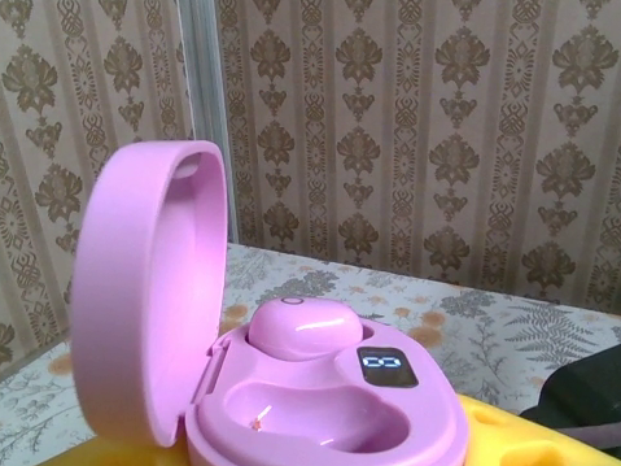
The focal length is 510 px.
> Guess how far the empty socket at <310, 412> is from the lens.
7.3cm.
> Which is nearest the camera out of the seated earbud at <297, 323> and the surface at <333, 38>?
The seated earbud at <297, 323>.
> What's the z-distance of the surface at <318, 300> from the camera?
9.5cm.
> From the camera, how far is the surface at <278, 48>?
75.1cm.
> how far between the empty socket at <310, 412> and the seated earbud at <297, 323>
1.8cm.
